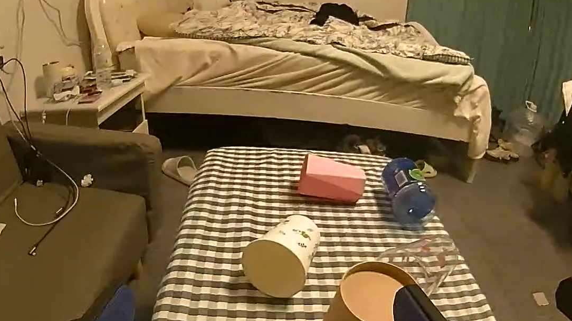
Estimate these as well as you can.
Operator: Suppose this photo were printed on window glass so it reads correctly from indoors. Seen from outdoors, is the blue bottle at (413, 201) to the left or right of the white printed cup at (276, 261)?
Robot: left
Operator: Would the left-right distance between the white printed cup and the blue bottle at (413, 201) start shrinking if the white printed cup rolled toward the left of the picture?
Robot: no
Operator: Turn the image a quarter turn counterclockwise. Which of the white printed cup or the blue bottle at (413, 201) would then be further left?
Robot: the blue bottle
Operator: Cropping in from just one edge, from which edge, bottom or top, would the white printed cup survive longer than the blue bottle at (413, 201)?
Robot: top
